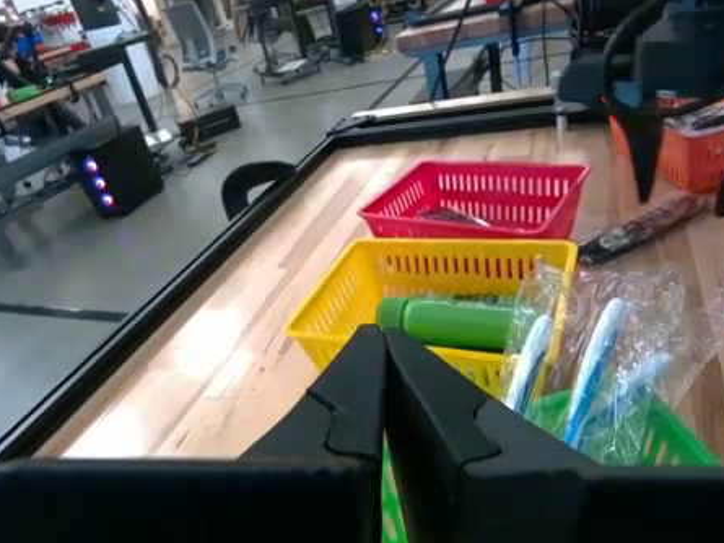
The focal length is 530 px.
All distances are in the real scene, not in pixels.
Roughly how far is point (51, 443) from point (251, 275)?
0.261 m

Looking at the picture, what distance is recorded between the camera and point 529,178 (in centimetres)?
51.1

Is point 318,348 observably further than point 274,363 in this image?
No

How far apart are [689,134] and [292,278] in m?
0.404

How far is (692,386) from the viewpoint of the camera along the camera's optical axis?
1.070ft

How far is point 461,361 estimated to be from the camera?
320 mm

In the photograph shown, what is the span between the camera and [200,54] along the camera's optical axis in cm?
414.6

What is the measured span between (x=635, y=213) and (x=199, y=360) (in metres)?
0.435

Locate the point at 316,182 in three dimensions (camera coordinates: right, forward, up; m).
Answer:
(-0.073, 0.829, 0.140)

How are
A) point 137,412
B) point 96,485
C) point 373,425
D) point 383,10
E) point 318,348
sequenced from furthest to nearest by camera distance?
1. point 383,10
2. point 137,412
3. point 318,348
4. point 373,425
5. point 96,485

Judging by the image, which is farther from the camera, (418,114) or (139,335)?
(418,114)

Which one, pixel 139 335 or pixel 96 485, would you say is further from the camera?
pixel 139 335

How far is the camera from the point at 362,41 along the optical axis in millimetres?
4174

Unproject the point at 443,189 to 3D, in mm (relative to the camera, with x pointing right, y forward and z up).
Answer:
(87, 574, 89)

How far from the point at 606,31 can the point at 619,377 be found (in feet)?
1.605

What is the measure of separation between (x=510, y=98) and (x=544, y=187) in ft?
1.458

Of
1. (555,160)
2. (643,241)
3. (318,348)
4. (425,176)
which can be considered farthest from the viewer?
(555,160)

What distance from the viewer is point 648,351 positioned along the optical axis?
243 millimetres

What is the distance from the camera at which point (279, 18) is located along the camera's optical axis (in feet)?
13.999

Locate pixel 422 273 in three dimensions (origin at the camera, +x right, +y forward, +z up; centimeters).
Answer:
(4.9, 43.8, -0.2)

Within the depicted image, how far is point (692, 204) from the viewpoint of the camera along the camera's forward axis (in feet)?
1.659

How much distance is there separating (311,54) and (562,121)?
13.174 feet

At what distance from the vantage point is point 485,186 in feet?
1.782
